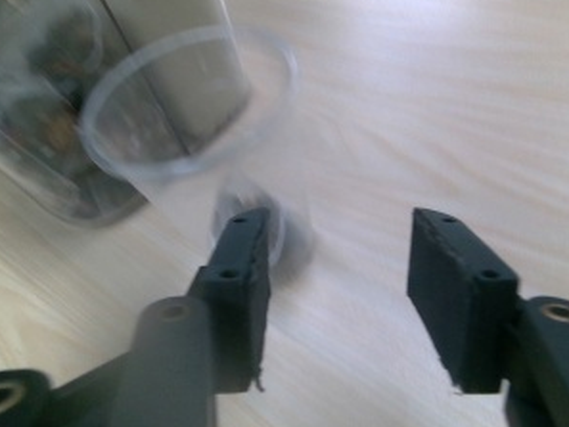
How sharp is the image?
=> The image is soft and blurry overall.
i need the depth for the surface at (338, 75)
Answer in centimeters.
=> 27.3
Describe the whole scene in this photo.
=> Two dark gripper fingers reach over a pale surface with a wood grain. A clear, cup-like container is at the upper left, partly behind the left finger. Behind it are a beige object and a clear container with dark contents.
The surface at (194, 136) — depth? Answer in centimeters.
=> 24.6
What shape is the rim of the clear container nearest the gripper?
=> The rim is round, appearing as an oval from this angle.
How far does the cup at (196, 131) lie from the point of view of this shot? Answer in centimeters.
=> 24.5
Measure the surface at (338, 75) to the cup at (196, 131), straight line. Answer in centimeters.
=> 10.0
